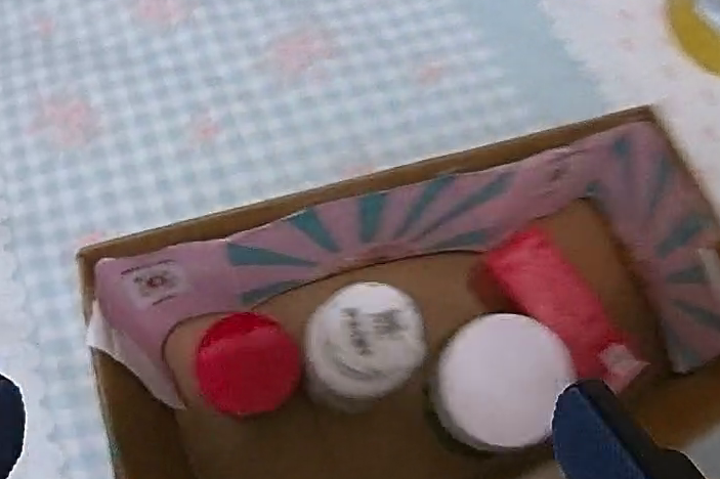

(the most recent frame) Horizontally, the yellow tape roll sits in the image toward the right.
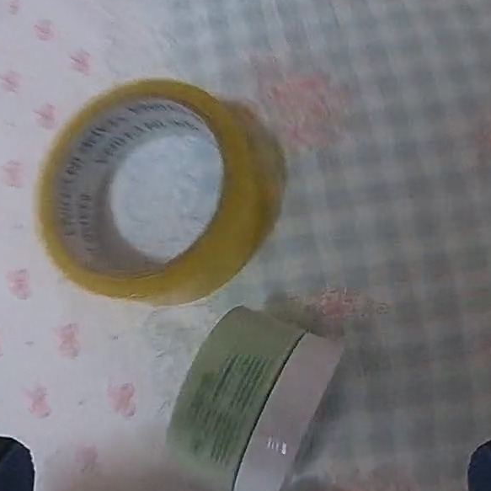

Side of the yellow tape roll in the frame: left.
